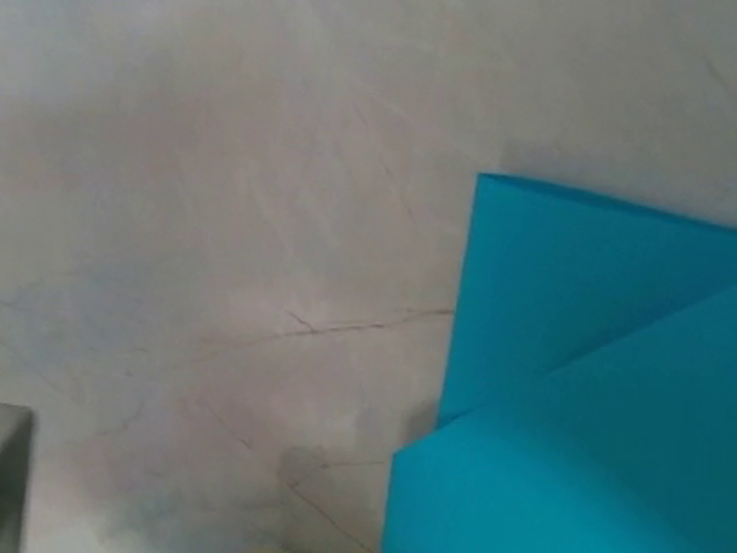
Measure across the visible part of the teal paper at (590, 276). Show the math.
True size: about 2.3 cm
Edge pixels: (546, 185), (620, 336)
Size in the image = sqrt((620 - 546)^2 + (336 - 185)^2) = 168 px
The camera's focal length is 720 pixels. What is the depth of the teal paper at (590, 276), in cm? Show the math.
Depth = focal length * true size / size in the image = 720 * 2.3 / 168 = 9.9 cm
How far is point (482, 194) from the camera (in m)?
0.107
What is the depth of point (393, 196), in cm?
12.0
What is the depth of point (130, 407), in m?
0.203
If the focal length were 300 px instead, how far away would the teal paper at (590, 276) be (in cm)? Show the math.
Depth = focal length * true size / size in the image = 300 * 2.3 / 168 = 4.1 cm
